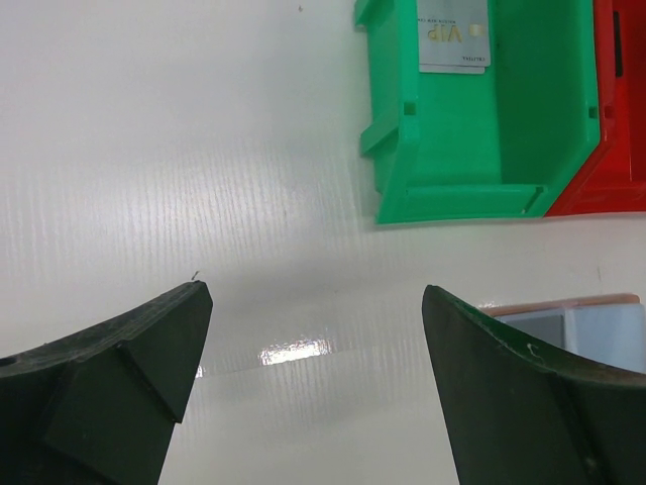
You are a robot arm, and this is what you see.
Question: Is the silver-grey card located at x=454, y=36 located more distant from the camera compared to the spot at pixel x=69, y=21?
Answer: yes

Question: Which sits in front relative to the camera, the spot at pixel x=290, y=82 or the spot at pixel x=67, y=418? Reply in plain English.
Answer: I'd say the spot at pixel x=67, y=418.

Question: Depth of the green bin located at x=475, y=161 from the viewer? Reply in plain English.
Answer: Looks like 0.294 m.

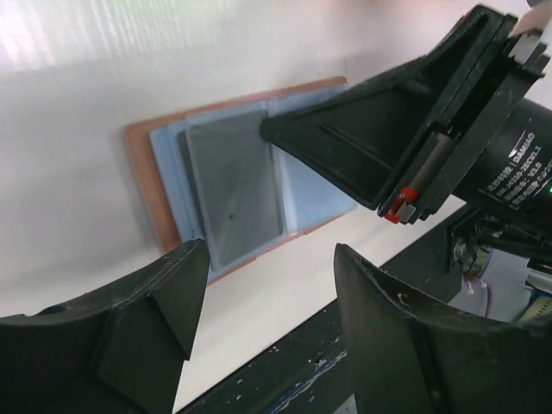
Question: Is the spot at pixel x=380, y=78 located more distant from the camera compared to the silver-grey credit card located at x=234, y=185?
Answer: no

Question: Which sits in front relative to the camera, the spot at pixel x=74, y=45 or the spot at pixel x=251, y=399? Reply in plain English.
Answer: I'd say the spot at pixel x=74, y=45.

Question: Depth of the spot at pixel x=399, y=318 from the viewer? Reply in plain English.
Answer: Looks like 0.067 m.

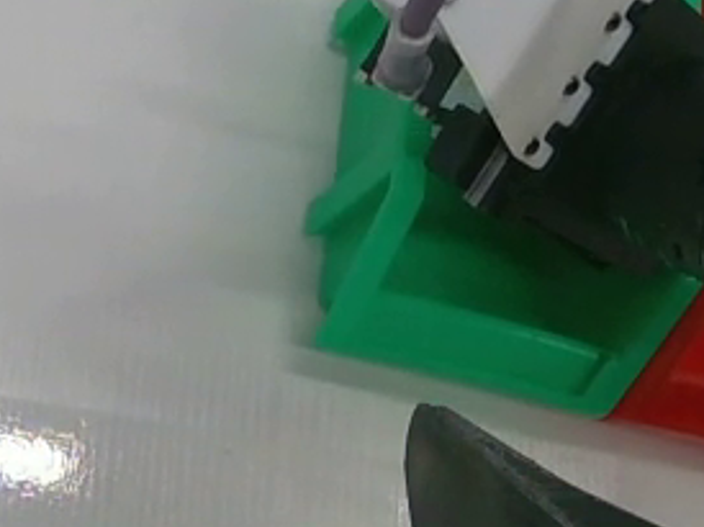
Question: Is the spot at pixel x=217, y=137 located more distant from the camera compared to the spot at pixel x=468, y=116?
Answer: yes

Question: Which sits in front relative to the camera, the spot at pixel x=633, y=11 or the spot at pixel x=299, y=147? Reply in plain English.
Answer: I'd say the spot at pixel x=633, y=11.

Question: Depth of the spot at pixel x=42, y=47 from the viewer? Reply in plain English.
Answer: Looks like 0.375 m.

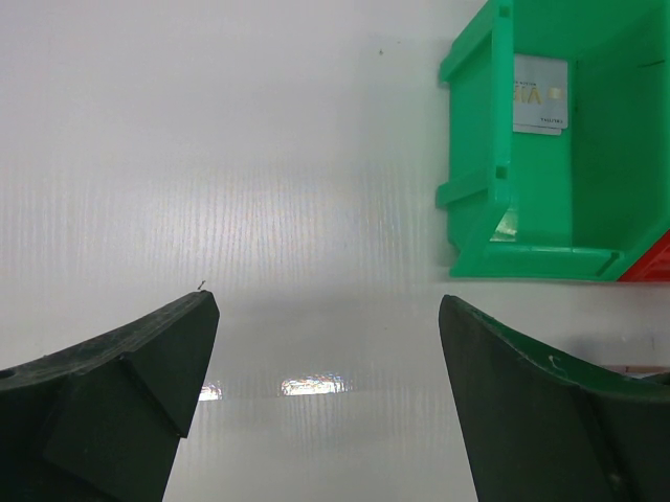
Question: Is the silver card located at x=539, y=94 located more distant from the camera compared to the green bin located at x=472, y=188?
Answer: yes

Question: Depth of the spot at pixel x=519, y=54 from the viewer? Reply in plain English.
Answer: Looks like 0.300 m.

